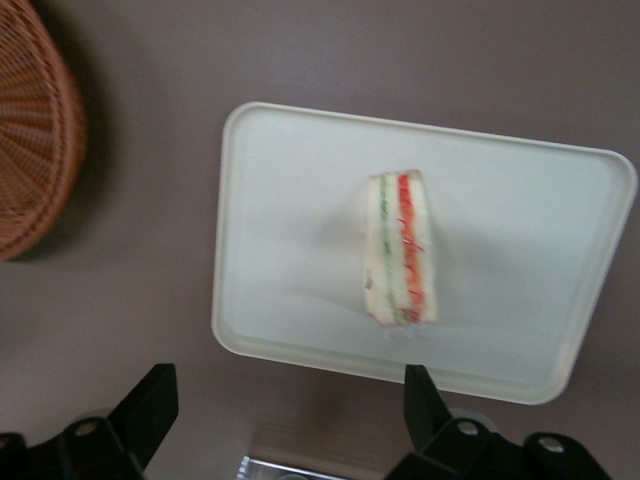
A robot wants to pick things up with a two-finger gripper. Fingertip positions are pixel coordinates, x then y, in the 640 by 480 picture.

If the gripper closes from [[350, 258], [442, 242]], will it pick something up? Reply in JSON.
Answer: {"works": true}

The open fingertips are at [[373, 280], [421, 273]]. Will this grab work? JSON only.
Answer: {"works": false, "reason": "too_narrow"}

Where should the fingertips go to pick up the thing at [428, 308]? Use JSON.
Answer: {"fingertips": [[355, 281], [439, 272]]}

